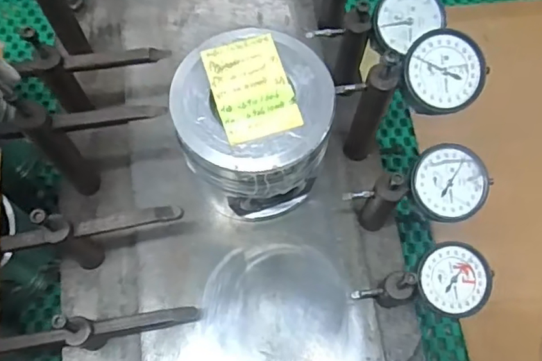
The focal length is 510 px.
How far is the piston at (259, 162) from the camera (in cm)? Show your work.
Opposite edges: (252, 27), (252, 220)
True size ≈ 14.7 cm
Size in the image = 220 − 27 = 193 px
Depth = focal length × true size / size in the image = 510 × 14.7 / 193 = 38.8 cm
